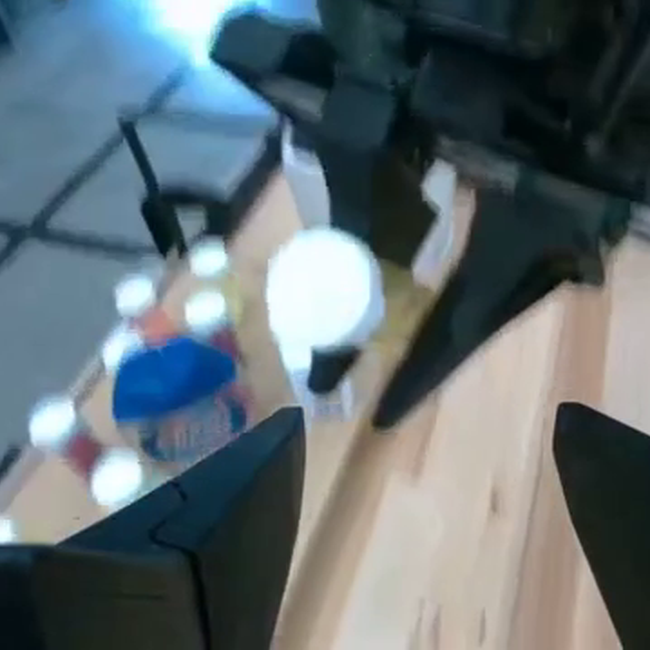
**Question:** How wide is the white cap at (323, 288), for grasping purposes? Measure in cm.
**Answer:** 3.4 cm, roughly.

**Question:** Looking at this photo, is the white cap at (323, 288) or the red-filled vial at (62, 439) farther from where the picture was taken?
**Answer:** That's the red-filled vial.

